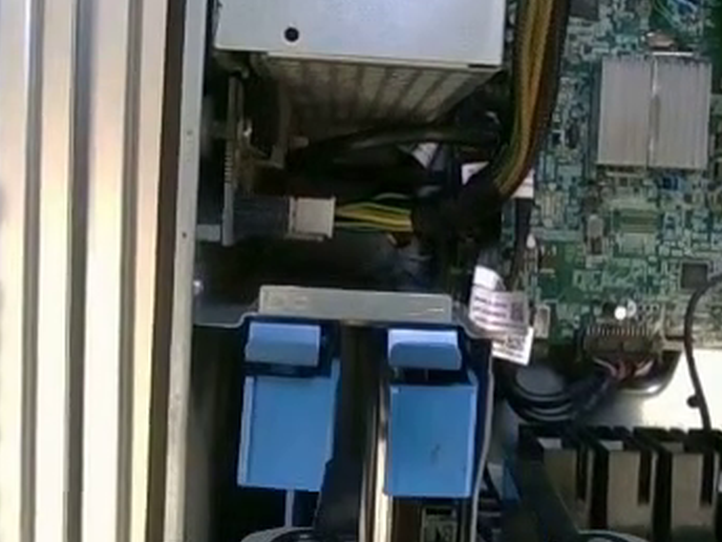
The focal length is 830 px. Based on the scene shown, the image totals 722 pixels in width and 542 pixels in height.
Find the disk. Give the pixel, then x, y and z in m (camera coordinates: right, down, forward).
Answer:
(429, 444), at (0.016, 0.040, 0.194)

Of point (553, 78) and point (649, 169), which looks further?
point (649, 169)

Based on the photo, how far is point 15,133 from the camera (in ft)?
1.128

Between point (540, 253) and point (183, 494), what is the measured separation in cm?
19.4

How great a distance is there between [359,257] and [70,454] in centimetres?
17.5

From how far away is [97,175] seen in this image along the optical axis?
0.346m

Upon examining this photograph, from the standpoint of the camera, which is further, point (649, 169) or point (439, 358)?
point (649, 169)

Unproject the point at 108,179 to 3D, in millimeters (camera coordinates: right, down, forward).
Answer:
(-106, -38, 347)

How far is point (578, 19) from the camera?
32.3 cm

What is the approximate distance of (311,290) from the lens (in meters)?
0.190

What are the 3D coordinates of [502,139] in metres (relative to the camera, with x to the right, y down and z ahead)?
(0.044, -0.041, 0.257)

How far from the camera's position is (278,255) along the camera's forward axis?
0.241m

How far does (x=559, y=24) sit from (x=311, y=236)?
0.098 metres

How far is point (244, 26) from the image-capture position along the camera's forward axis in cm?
17.5

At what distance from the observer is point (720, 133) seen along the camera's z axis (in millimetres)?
327

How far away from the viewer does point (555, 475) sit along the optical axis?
26.2 centimetres

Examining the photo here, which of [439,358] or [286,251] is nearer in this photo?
[439,358]

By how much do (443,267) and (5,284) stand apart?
191mm
